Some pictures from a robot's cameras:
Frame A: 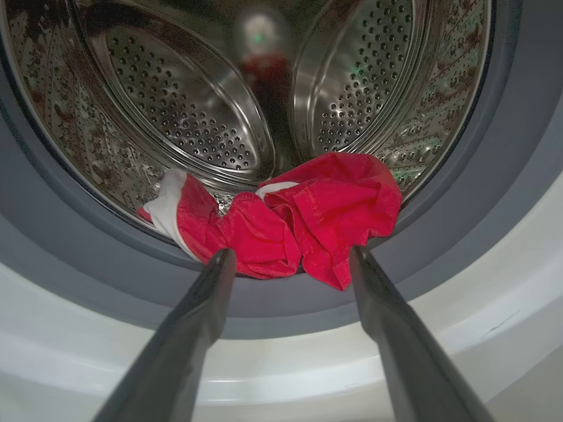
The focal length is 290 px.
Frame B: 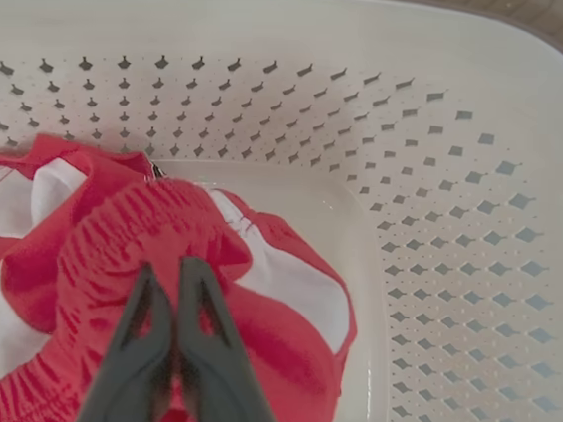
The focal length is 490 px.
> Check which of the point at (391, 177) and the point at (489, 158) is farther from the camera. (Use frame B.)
point at (391, 177)
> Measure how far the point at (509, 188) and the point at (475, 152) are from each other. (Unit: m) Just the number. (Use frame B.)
0.016
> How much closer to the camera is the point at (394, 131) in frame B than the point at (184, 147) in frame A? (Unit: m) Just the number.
0.343
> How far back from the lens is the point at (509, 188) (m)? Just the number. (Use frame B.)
0.176
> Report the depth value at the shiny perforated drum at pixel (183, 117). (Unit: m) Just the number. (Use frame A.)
0.510
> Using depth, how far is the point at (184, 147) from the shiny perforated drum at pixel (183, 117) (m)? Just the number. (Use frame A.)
0.054
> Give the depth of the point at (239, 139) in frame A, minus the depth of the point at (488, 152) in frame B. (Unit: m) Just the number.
0.348
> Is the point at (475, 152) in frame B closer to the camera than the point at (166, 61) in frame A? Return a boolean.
true
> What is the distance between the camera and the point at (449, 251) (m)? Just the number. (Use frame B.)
0.198
